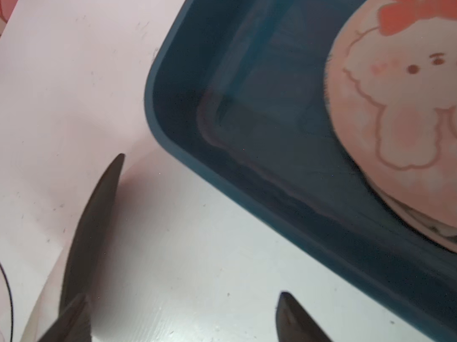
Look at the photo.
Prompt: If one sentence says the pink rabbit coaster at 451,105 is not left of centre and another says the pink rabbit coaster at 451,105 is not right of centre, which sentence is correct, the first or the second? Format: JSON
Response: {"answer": "the first"}

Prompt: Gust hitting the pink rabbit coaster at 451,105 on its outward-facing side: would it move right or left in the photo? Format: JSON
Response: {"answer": "left"}

